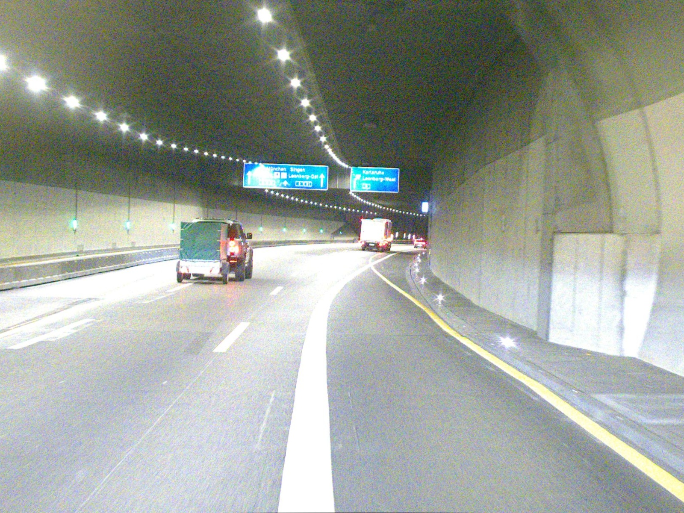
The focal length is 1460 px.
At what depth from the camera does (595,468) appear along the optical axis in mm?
9596

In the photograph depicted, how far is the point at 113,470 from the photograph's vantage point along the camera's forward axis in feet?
30.3

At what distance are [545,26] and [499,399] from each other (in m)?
8.41

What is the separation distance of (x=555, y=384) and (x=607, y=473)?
18.0ft

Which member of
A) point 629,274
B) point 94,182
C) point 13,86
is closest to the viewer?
point 629,274

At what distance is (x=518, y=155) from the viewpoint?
27.0 meters

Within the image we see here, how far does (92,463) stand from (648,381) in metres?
7.14

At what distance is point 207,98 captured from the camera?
4105 cm

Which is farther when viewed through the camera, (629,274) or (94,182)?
(94,182)

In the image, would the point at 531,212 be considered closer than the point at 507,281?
Yes

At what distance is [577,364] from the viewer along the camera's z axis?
54.4 ft

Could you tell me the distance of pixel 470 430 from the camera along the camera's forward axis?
1140 centimetres

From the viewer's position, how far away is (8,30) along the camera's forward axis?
91.0 feet

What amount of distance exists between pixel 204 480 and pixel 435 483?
55.6 inches

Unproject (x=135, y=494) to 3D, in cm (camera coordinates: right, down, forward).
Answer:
(-118, 136, 842)

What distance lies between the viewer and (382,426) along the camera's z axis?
11579 mm

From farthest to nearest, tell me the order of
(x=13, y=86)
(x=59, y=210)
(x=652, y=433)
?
(x=59, y=210) > (x=13, y=86) > (x=652, y=433)

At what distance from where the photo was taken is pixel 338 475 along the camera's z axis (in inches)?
361

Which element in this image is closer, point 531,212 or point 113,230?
point 531,212

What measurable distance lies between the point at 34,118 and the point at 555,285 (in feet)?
114

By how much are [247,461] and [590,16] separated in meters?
10.1

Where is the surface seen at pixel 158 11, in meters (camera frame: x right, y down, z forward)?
(-3.06, -4.06, 24.43)

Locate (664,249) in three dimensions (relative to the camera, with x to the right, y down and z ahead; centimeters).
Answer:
(384, -9, 1740)
